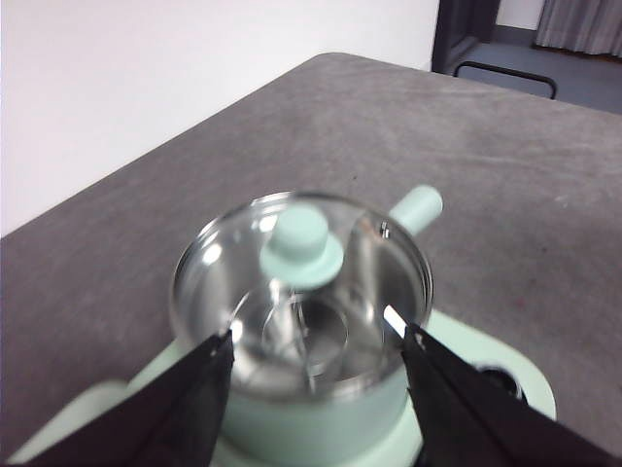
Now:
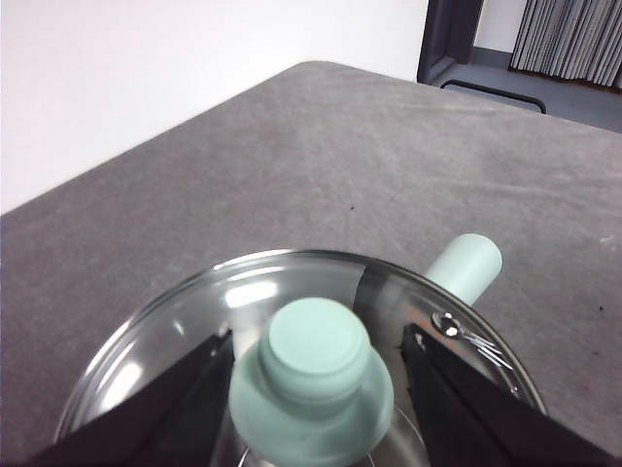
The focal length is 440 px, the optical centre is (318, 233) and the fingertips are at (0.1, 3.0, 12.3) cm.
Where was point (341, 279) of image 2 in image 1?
[328, 211]
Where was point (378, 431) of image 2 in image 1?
[331, 270]
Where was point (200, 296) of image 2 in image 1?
[247, 219]
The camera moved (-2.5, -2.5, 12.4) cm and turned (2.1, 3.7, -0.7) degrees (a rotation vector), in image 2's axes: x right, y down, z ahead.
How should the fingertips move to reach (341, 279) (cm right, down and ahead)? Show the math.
Match in image 1: (328, 211)
Lens distortion: small
With the camera's turn undone = (328, 211) rotated by (-2.1, -3.7, 0.7) degrees = (300, 227)
Parallax in y = 227 - 279 = -52 px
Pixels from centre = 227 - 233 = -6 px
Depth = (focal length * move down - pixels from centre * move ahead) / parallax = (440 * (-2.5) - (-6) * 12.4) / (-52) = (-1100 - (-74.4)) / (-52) = -1025.6 / (-52) = 19.7 cm
Right of the camera = (x - centre x) * depth / focal length = (341 - 318) * 19.7 / 440 = 1.0 cm
Down from the camera = (y - centre y) * depth / focal length = (279 - 233) * 19.7 / 440 = 2.1 cm
Offset = (right, down, depth) - fingertips = (1.0, 2.1, 19.7) - (0.1, 3.0, 12.3) = (0.9, -0.9, 7.4) cm
If I closed now, would that point be between the fingertips? no
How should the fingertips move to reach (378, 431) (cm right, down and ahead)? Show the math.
Match in image 1: (331, 270)
Lens distortion: small
With the camera's turn undone = (331, 270) rotated by (-2.1, -3.7, 0.7) degrees = (302, 286)
Parallax in y = 286 - 431 = -145 px
Pixels from centre = 286 - 233 = 53 px
Depth = (focal length * move down - pixels from centre * move ahead) / parallax = (440 * (-2.5) - 53 * 12.4) / (-145) = (-1100 - 657.2) / (-145) = -1757.2 / (-145) = 12.1 cm
Right of the camera = (x - centre x) * depth / focal length = (378 - 318) * 12.1 / 440 = 1.6 cm
Down from the camera = (y - centre y) * depth / focal length = (431 - 233) * 12.1 / 440 = 5.4 cm
Offset = (right, down, depth) - fingertips = (1.6, 5.4, 12.1) - (0.1, 3.0, 12.3) = (1.5, 2.4, -0.2) cm
If I closed now, would that point be between the fingertips? no
